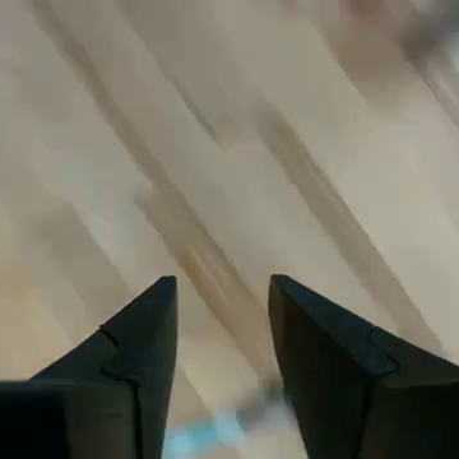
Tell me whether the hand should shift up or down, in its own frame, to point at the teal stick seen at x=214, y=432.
Down.
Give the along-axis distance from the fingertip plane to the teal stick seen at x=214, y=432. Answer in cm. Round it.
~9 cm.
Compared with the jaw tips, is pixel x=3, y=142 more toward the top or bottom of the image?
Top.
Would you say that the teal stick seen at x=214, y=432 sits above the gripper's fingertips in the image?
No.
